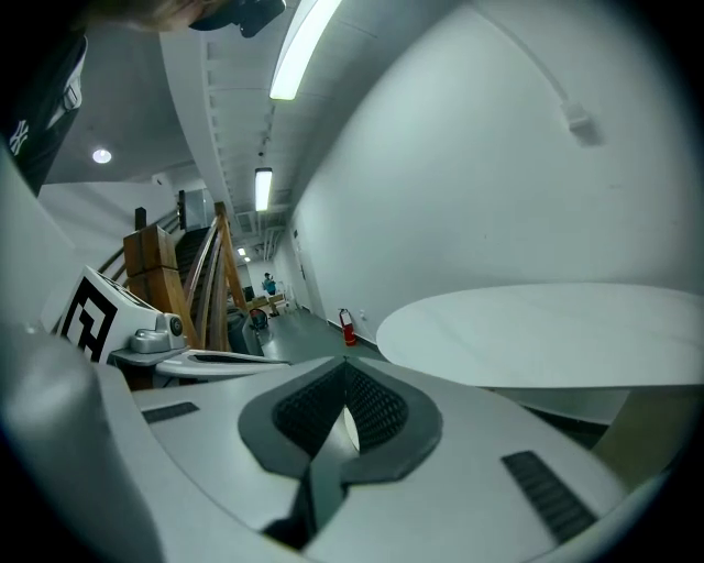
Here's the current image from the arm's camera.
Q1. Find how much deeper the spot at (245,197) is than the spot at (321,172) in this image. (in m)
A1. Roughly 0.92 m.

Q2. Calculate the distance from the spot at (354,308) to the spot at (448,209). (in m)
A2. roughly 1.31 m

Q3. Work out how far the spot at (419,238) is from the camera's viewpoint. (in m)
A3. Approximately 0.91 m.

Q4. From where this photo was taken, how far away is the spot at (448,209) (m)?
A4. It's roughly 0.71 m from the lens.

Q5. Estimate how far from the lens the spot at (405,216) is. (in m)
A5. The depth is 0.95 m.

